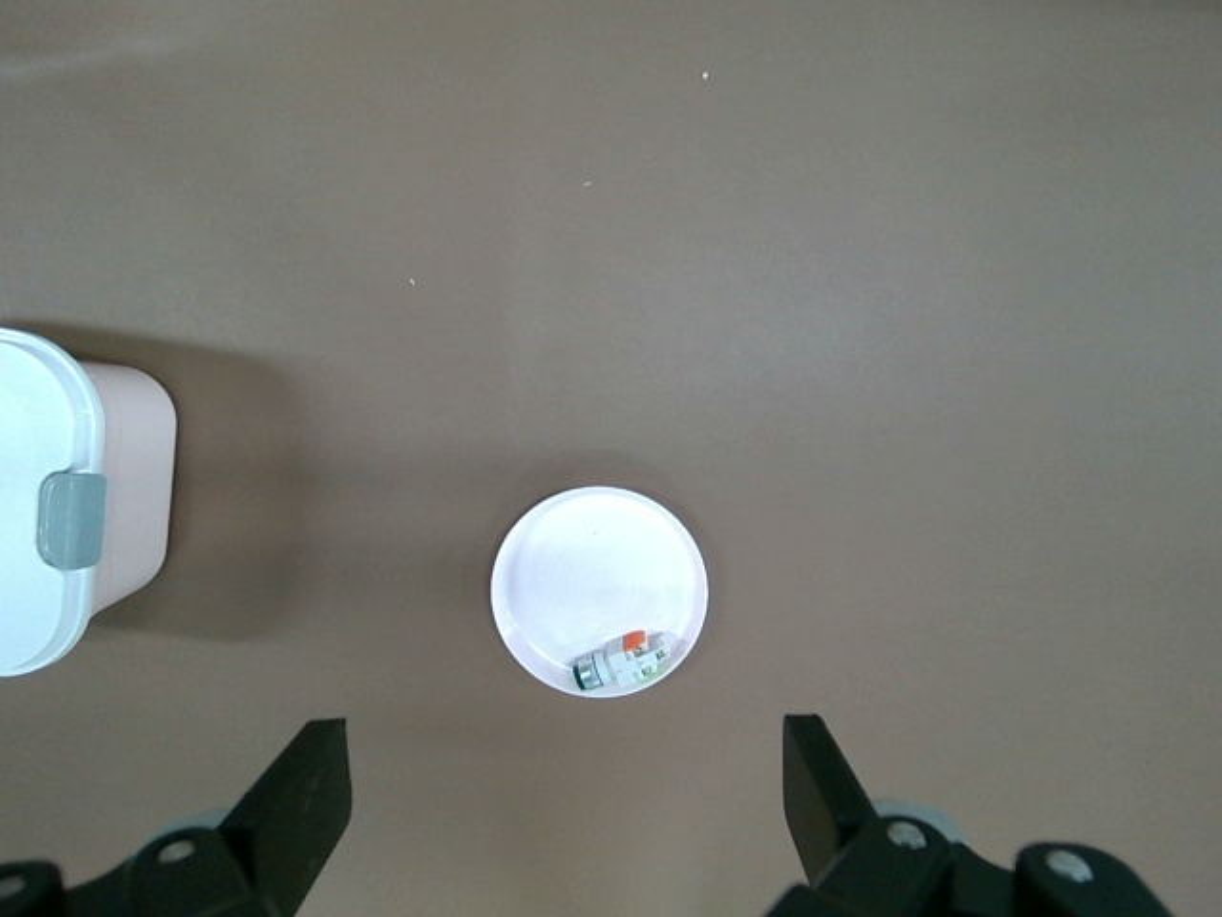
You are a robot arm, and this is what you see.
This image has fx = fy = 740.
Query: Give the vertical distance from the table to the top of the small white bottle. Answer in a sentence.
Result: The top of the small white bottle is 3.3 cm above the table.
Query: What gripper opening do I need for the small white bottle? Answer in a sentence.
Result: Width-wise, the small white bottle comes in at 4.0 cm.
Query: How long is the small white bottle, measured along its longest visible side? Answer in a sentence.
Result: Based on the photo, the length of the small white bottle is estimated at 9.0 cm.
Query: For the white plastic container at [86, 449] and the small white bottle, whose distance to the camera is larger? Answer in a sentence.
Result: Comparing the white plastic container at [86, 449] with the small white bottle, the object at greater depth is the small white bottle.
